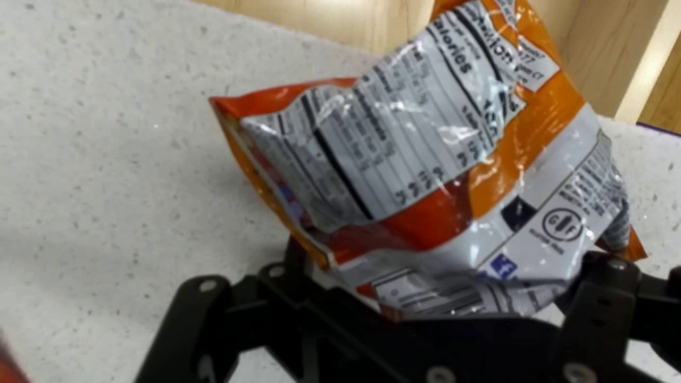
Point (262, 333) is 6 cm above the work surface.
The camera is 15 cm above the work surface.
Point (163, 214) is 0 cm above the work surface.
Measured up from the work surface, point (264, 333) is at 6 cm.
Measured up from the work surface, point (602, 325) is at 8 cm.
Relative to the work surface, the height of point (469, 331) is 7 cm.
